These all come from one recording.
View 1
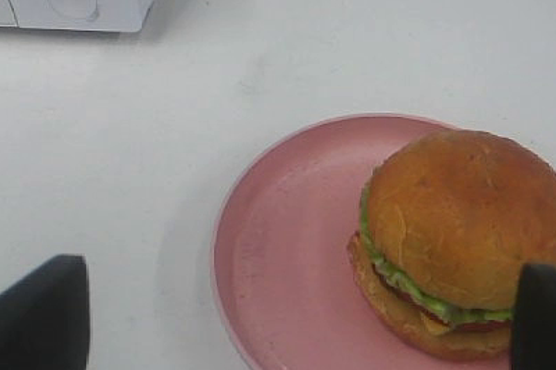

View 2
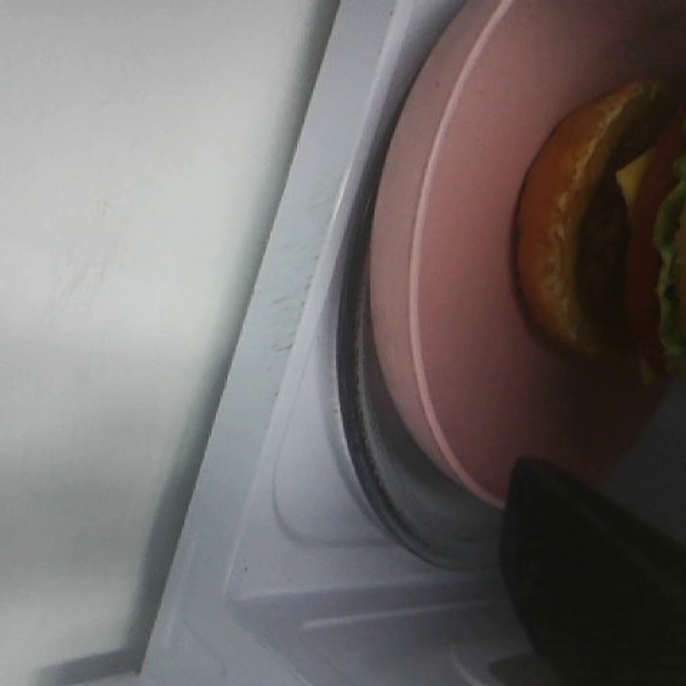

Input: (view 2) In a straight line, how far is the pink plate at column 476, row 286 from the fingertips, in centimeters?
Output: 16.9 cm.
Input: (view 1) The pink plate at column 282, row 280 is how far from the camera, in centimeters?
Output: 39.2 cm.
